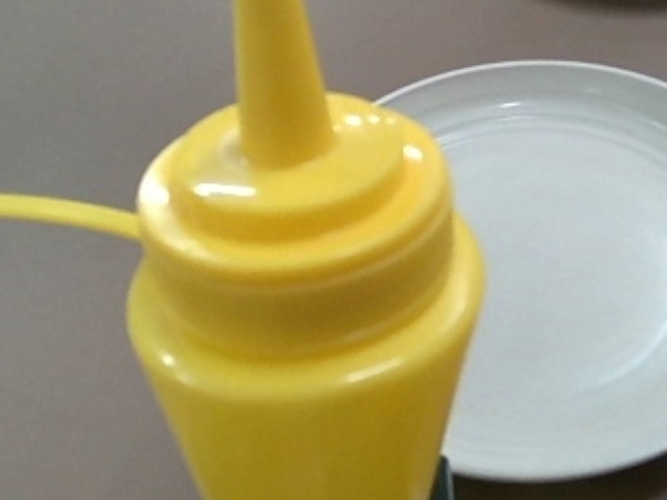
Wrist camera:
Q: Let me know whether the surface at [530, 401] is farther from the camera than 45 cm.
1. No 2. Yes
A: 1. No
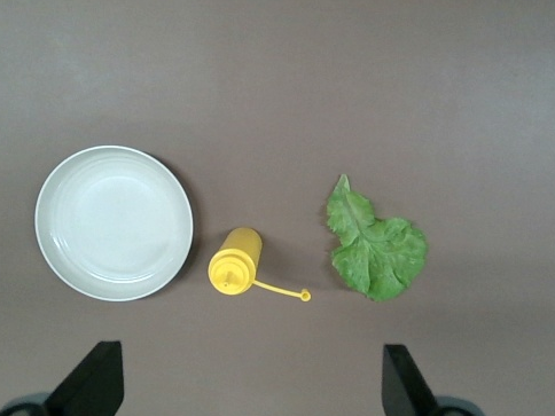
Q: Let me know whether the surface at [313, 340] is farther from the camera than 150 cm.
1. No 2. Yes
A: 1. No
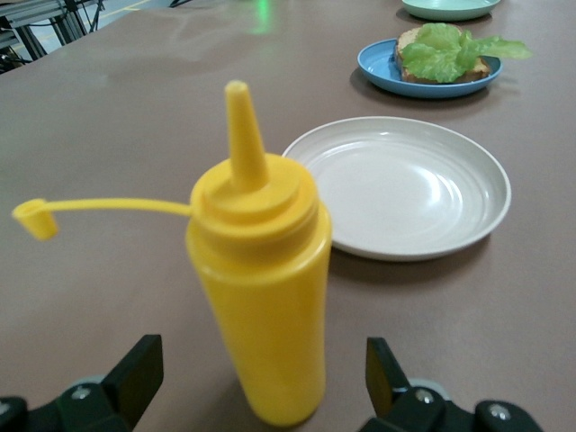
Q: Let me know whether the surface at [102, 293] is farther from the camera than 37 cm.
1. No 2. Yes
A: 1. No
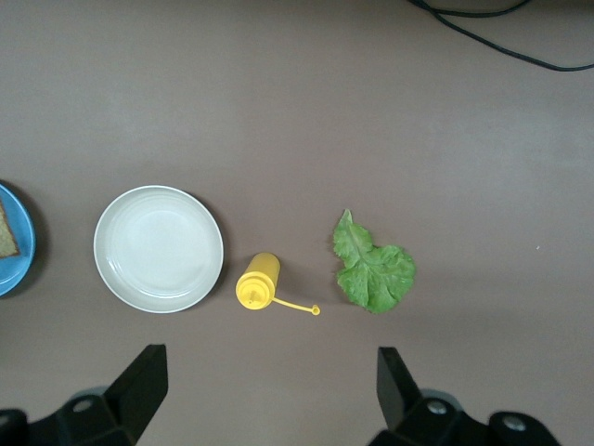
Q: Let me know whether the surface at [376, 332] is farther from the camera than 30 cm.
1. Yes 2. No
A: 1. Yes
